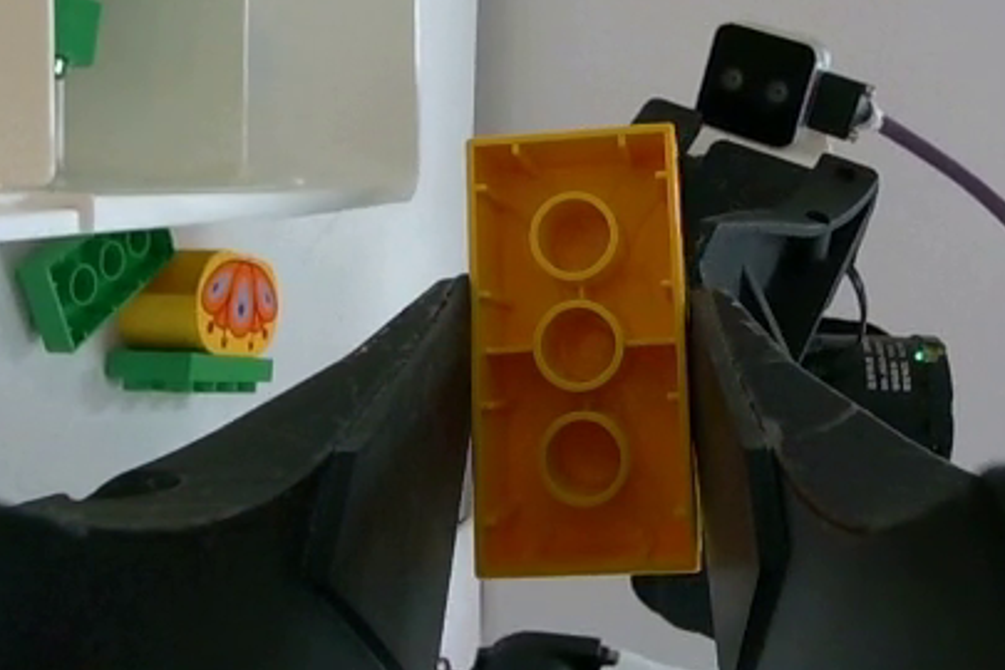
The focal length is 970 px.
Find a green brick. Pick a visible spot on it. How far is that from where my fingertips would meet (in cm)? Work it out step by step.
Where the fingertips would meet: at (597, 303), depth ≈ 14.9 cm
Green brick: at (169, 370), depth ≈ 33.1 cm
Forward = object depth - fingertip depth = 33.1 - 14.9 = 18.2 cm
Right of the fingertips ≈ -15.4 cm
Down from the fingertips ≈ 4.3 cm
Distance = √(forward² + right² + down²) = √(18.2² + (-15.4)² + 4.3²) = 24.2 cm
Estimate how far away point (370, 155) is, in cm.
37.3
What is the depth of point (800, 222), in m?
0.284
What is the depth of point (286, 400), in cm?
9.7
